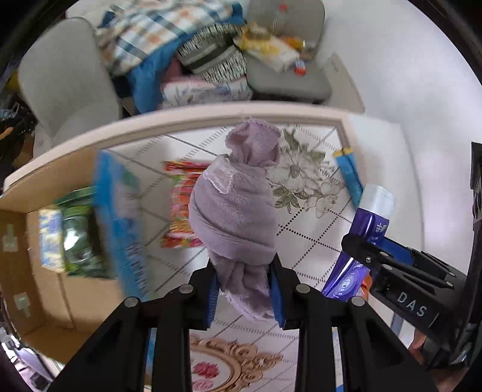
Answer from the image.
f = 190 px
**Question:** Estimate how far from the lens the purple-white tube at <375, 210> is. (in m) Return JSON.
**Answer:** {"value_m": 0.139}

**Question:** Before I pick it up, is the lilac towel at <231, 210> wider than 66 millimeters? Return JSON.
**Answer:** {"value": false}

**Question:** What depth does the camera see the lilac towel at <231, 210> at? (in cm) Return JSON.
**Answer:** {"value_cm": 9.7}

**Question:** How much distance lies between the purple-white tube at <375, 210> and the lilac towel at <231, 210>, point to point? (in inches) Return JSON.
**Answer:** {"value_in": 5.3}

